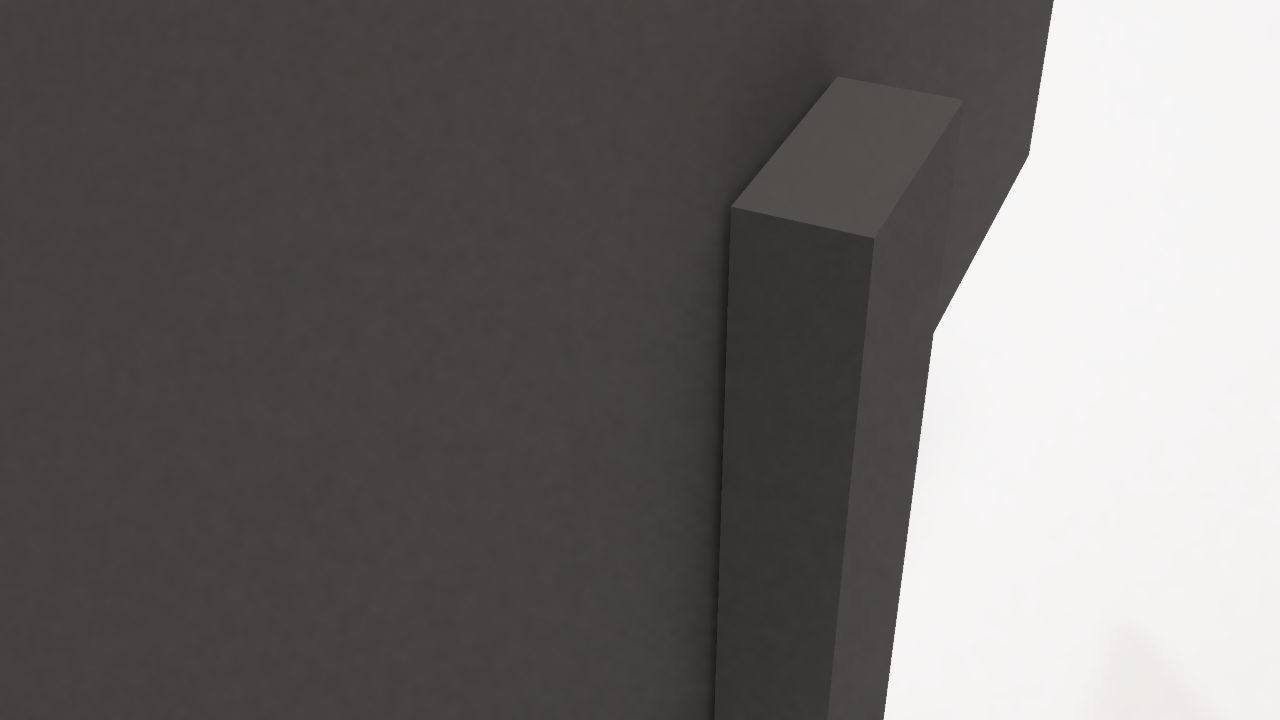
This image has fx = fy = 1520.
Question: How far back from the lens is the spot at (1157,88), in metres? Digits only.
Answer: 0.92

Question: Depth order question: does the spot at (298,314) come after the spot at (900,663) going away from the camera? Return a boolean.
Answer: False

Question: I'd like the distance from the camera to the spot at (899,619). Report lengths in metres. Digits only.
Answer: 0.56

Question: i need the depth for the spot at (886,680)
Report lengths in metres. Digits only.
Answer: 0.38

